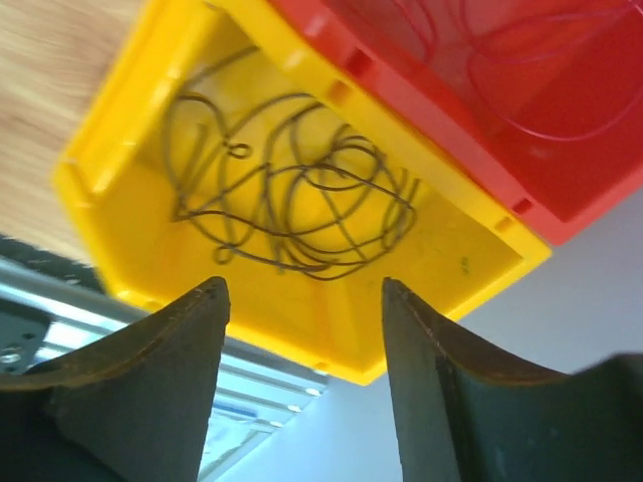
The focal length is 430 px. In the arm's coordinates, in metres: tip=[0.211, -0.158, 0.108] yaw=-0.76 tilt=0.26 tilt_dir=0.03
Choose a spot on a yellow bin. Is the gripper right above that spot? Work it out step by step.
Yellow bin: at (241, 170)
Where the gripper would land: (273, 156)
Error right in the picture: about -0.017 m
Error up in the picture: about -0.007 m
Picture right, in the arm's axes = (cos(yaw), sin(yaw)) = (cos(-0.76), sin(-0.76)) = (0.725, -0.689)
Picture up, in the arm's axes = (-sin(yaw), cos(yaw)) = (0.689, 0.725)
Move = error right * picture right + error up * picture up = -0.017 * (0.725, -0.689) + (-0.007) * (0.689, 0.725) = (-0.017, 0.007) m
New position = tip + move = (0.211, -0.158) + (-0.017, 0.007) = (0.194, -0.151) m
Length of the move = sqrt((-0.017)^2 + 0.007^2) = 0.018 m
Lined up (within 0.02 m)? 0.018 < 0.02, so yes
